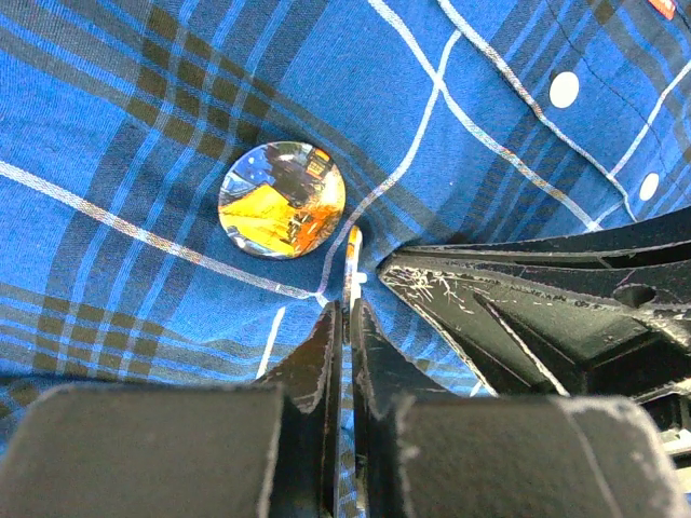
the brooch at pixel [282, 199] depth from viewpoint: 5.5 inches
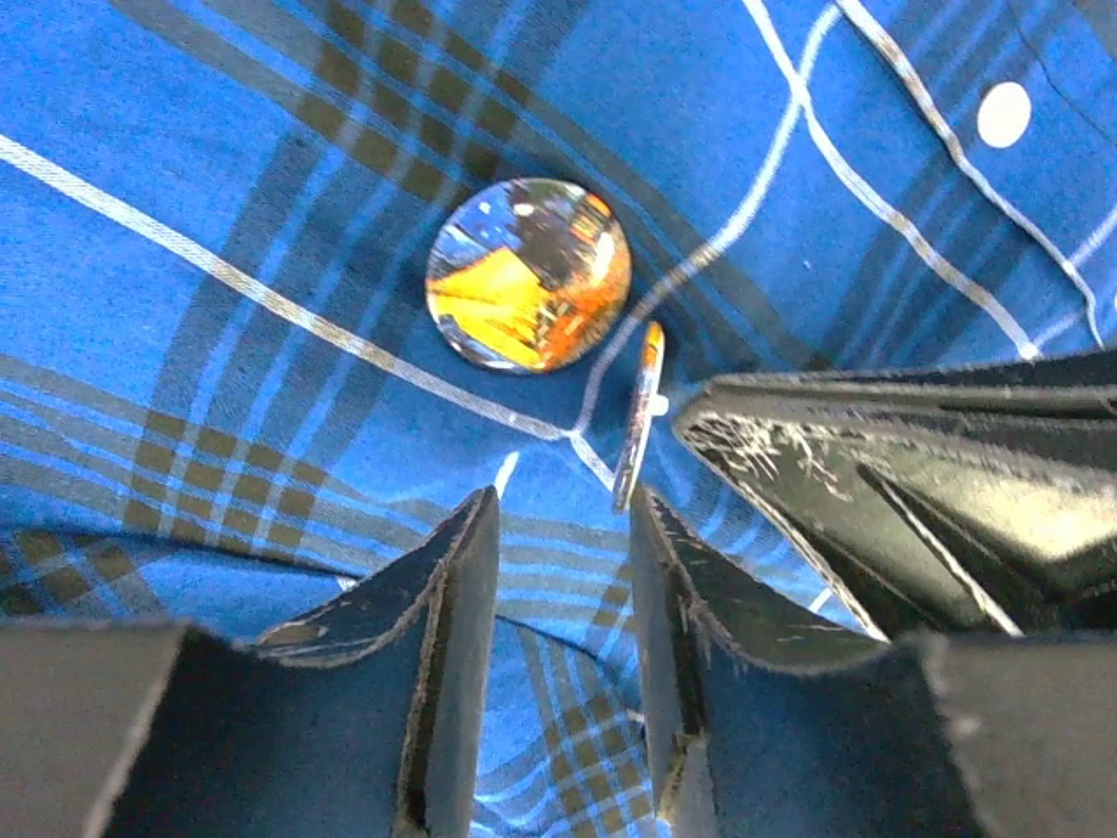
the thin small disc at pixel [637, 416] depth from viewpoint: 6.0 inches
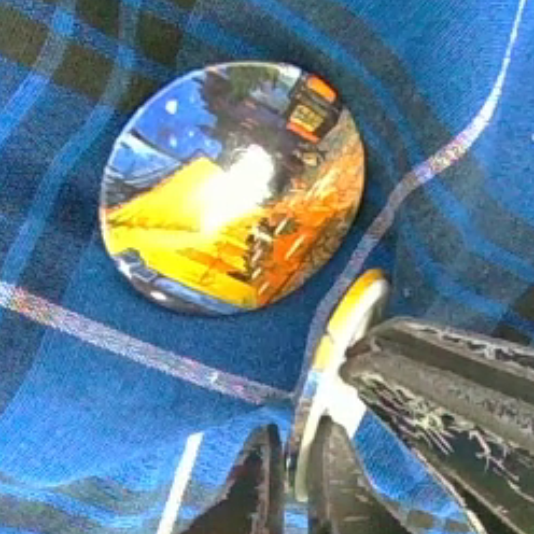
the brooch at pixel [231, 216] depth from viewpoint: 5.1 inches
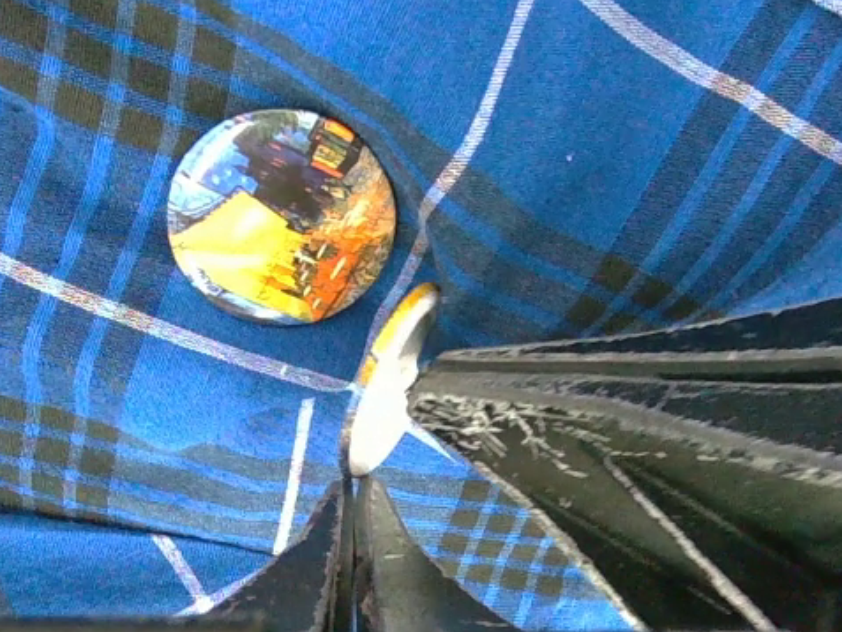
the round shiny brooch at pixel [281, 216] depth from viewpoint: 5.2 inches
